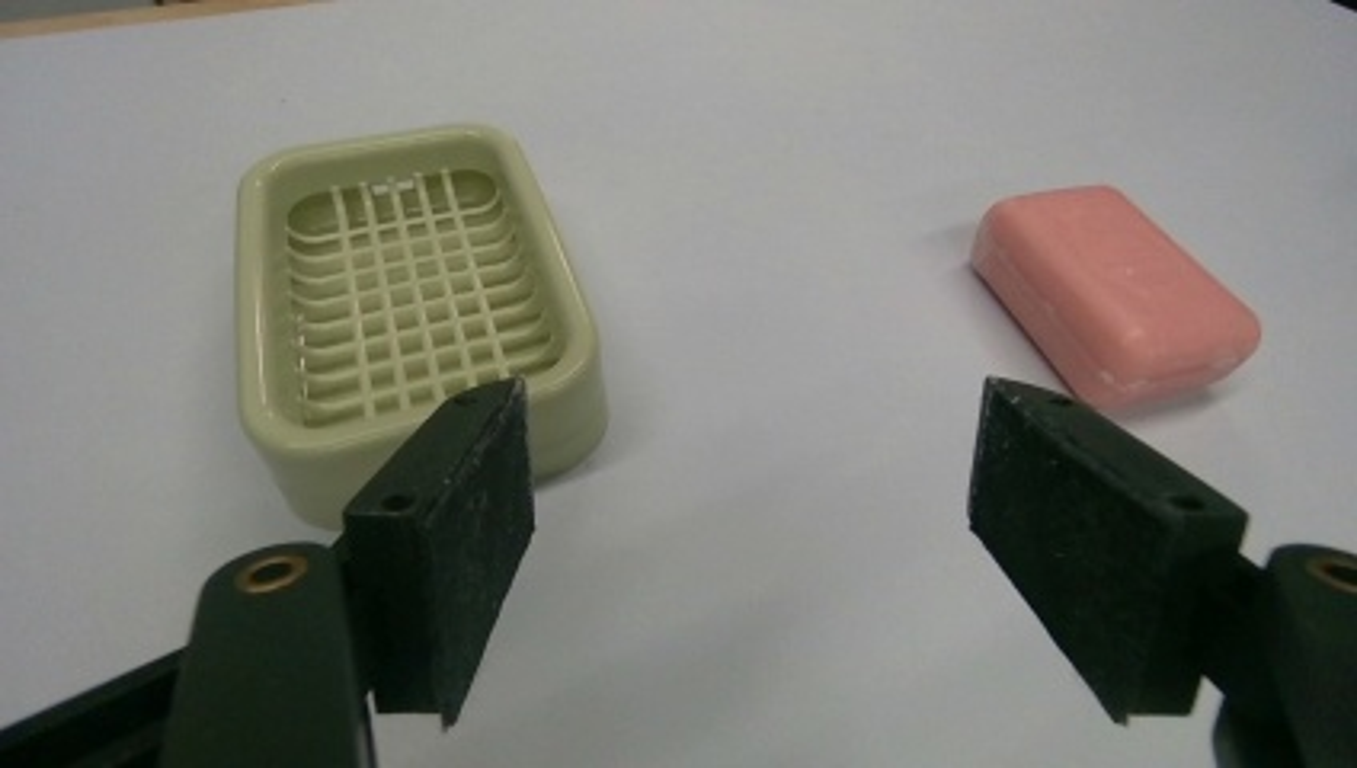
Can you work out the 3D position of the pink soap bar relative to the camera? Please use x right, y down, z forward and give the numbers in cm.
[13.1, -1.6, 19.7]

